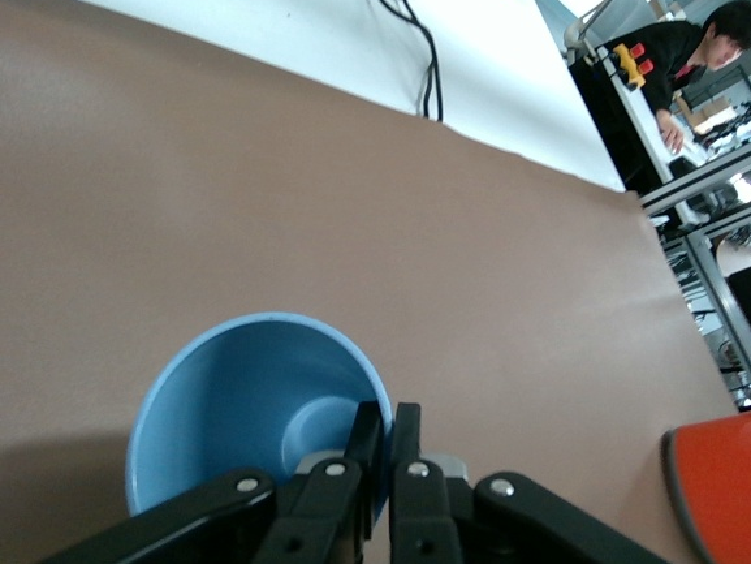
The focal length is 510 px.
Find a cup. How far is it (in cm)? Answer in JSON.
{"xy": [264, 392], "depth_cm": 18.5}
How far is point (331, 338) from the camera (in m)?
0.150
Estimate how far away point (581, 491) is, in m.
0.467
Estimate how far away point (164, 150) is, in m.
0.298
